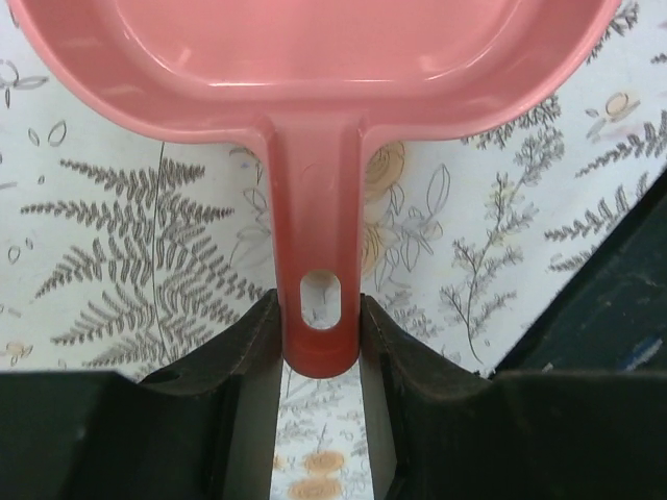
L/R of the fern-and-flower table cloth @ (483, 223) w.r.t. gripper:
right
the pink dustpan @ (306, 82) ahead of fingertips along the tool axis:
1.5 inches
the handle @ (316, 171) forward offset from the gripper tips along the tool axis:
0.3 inches
